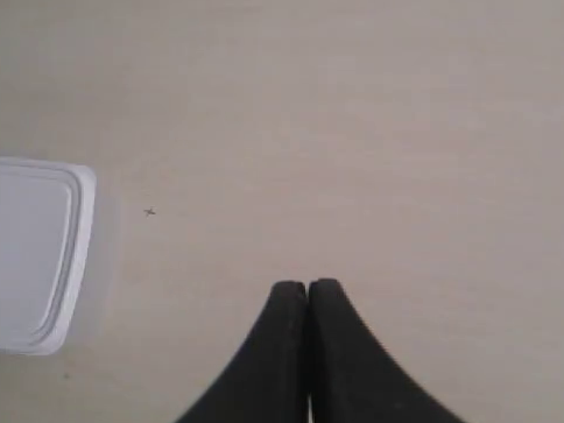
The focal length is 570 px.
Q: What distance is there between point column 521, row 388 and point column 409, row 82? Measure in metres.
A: 0.223
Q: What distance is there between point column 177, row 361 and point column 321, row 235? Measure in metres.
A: 0.138
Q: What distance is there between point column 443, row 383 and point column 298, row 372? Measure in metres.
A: 0.320
